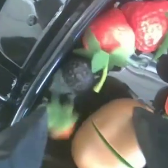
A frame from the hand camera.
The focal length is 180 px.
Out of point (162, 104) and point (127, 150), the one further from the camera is point (162, 104).
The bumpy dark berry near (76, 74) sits 10.8 cm from the camera.
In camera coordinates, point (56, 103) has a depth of 12.1 cm.
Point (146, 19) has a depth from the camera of 10.2 cm.
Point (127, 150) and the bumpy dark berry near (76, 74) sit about 5.5 cm from each other.
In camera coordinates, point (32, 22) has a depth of 12.3 cm.
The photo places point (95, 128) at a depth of 11.6 cm.
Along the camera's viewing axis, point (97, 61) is 10.5 cm out.
